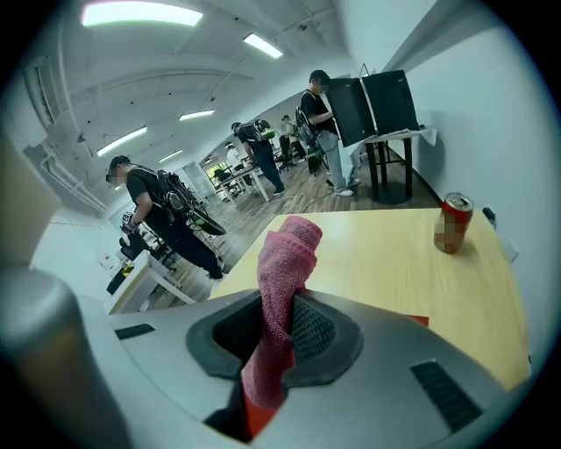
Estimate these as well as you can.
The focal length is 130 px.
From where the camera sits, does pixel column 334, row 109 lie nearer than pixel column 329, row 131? yes
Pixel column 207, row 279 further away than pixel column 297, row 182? no
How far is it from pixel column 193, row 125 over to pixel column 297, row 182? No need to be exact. approx. 4.7 metres
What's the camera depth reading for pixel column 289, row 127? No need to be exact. approx. 4.0 metres
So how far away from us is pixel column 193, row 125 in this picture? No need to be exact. approx. 3.9 metres
